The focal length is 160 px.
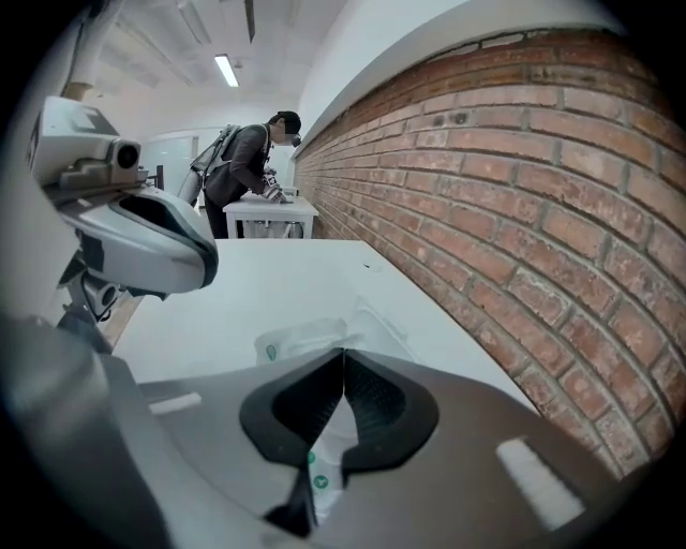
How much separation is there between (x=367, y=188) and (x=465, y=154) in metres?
0.420

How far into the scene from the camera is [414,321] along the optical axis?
0.282 m

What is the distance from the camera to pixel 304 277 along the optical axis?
34.1cm

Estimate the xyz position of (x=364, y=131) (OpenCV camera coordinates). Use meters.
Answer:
(0.087, -0.646, 0.605)

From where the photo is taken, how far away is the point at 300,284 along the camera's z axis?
0.315 m

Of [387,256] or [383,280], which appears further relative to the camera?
[387,256]

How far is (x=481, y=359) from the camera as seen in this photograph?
0.217m

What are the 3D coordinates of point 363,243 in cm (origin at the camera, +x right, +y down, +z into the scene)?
(6.7, -10.2, 59.5)

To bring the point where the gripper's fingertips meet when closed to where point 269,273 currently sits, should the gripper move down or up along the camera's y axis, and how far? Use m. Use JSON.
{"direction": "up", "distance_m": 0.047}

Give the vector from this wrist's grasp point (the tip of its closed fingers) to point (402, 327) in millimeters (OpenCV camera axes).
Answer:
(105, 45, 158)

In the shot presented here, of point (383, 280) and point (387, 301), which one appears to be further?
point (383, 280)

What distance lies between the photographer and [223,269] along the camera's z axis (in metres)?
0.305

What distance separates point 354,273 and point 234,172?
3.190 feet

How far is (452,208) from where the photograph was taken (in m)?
0.307

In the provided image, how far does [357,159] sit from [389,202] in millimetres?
369

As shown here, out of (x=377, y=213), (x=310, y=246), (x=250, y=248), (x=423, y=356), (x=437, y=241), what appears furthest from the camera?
(x=377, y=213)

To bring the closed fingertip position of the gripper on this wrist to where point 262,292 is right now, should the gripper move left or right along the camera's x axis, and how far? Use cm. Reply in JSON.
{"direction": "left", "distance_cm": 14.7}

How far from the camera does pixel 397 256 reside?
48.8 cm

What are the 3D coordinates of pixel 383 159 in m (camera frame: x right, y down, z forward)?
(0.135, -0.409, 0.512)

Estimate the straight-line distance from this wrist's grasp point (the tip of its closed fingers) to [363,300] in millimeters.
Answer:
207

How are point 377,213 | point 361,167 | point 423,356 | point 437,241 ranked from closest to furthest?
point 423,356
point 437,241
point 377,213
point 361,167

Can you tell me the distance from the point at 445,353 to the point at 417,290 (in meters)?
0.178

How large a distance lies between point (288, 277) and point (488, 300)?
40.2 cm

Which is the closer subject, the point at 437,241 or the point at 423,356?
the point at 423,356

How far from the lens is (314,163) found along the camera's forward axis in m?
1.482

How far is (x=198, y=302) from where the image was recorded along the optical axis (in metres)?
0.218

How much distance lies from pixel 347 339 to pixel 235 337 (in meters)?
0.161
